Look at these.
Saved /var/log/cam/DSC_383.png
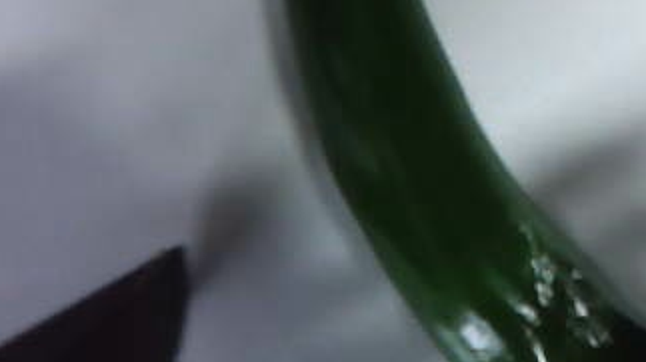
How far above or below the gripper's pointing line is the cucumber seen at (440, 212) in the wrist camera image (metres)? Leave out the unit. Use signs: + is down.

-0.015

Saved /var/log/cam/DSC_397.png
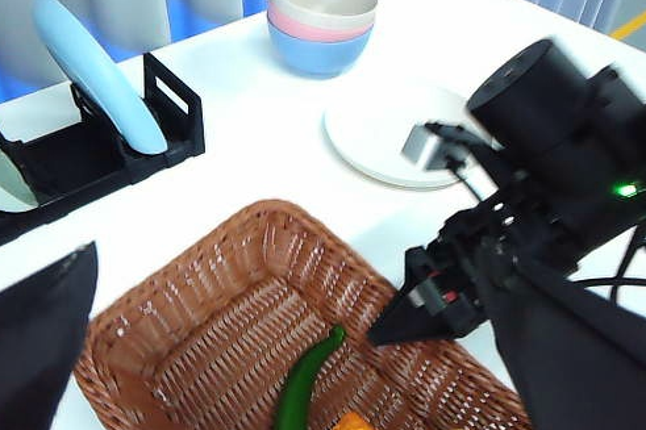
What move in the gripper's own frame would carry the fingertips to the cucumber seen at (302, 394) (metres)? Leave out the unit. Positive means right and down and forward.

+0.011, +0.266, +0.240

